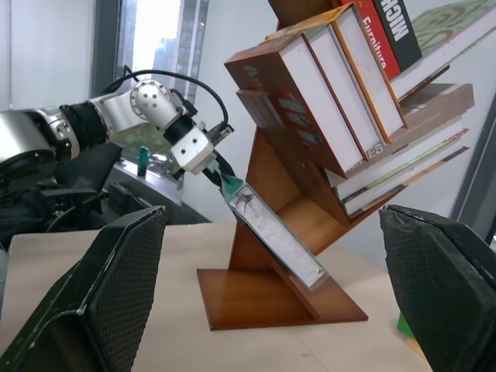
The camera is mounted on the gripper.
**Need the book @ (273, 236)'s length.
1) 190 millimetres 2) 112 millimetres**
1

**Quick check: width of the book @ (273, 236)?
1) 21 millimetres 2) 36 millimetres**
2

